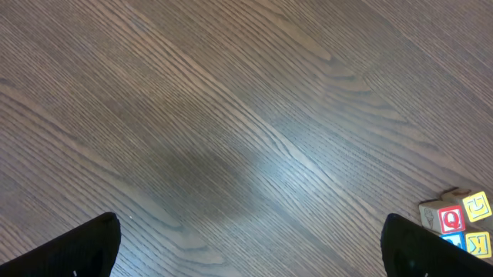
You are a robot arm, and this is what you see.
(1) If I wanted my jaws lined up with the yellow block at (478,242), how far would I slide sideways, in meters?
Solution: 0.275 meters right
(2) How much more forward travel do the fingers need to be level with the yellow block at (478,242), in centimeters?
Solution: 14.0 centimeters
